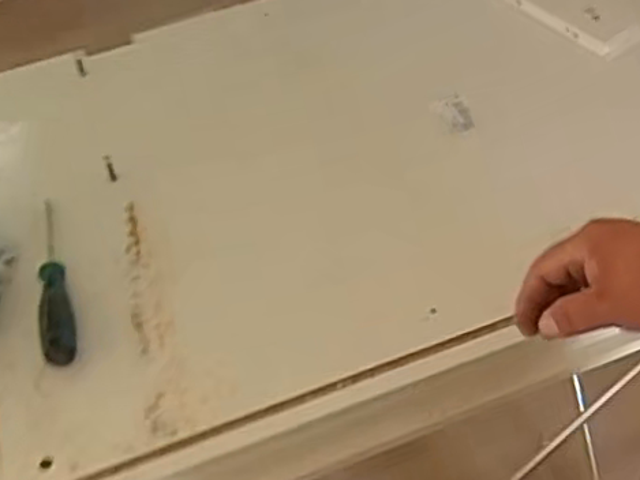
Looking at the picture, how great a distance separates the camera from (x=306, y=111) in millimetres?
1283

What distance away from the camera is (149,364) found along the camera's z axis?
0.780 meters

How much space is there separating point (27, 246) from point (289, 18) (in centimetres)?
48.5

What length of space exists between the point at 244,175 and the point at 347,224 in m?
0.200

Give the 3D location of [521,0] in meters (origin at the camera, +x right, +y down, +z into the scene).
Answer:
(0.255, -0.302, 1.087)

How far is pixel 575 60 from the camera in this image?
4.695ft

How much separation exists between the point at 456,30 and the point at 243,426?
0.822 metres

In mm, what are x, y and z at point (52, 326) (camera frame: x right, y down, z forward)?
(-240, 78, 780)

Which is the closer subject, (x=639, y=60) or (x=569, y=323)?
(x=569, y=323)

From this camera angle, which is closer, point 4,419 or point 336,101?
point 4,419

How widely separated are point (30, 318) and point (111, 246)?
0.119 metres

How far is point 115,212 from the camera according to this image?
0.936 m

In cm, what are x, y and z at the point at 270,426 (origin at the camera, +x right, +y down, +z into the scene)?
(-4.1, 15.4, 71.5)

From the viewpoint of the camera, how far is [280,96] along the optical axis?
1283mm

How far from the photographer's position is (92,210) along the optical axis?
0.931m

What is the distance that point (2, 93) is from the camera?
113.7cm

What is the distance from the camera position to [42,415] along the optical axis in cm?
73.9

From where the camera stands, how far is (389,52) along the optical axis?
1.266 metres

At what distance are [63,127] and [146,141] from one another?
0.387 ft

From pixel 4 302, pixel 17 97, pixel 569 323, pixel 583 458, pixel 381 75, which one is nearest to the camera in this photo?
pixel 569 323

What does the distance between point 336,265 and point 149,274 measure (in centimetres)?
67.6

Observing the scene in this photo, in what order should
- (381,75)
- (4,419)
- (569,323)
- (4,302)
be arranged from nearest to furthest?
(569,323), (4,419), (4,302), (381,75)

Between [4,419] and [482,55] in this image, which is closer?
[4,419]
